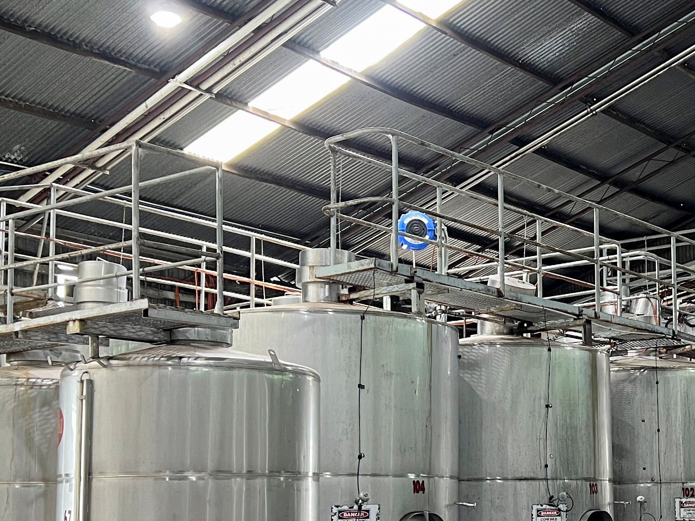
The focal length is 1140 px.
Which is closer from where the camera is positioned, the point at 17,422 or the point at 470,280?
the point at 17,422

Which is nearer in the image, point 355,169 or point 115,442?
point 115,442

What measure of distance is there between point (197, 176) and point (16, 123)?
11.1 feet

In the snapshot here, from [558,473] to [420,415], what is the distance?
7.43 ft

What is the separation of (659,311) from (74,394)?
939 cm

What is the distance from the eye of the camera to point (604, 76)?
20.9 m

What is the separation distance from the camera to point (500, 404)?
40.2ft

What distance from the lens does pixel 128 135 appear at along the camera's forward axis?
63.1 ft

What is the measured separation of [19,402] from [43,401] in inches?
7.4

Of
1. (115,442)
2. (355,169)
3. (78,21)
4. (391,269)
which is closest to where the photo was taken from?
(115,442)

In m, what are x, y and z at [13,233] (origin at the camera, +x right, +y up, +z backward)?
(-2.74, 0.19, -10.13)

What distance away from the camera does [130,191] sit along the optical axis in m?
9.28

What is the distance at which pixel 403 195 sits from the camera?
22.7 meters

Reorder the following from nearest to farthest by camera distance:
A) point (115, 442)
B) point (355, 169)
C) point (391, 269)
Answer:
point (115, 442) → point (391, 269) → point (355, 169)

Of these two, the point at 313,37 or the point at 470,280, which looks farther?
the point at 313,37

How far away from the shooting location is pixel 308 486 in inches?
345

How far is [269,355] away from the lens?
9.97 meters

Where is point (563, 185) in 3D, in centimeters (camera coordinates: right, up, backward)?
(465, 163, -2444)

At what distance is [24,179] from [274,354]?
1079 cm

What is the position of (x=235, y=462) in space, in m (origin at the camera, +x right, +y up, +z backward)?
(-0.81, -1.47, -8.37)

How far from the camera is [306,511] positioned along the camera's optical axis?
343 inches

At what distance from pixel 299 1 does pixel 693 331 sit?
7.42m

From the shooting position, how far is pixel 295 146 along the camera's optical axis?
20779 millimetres
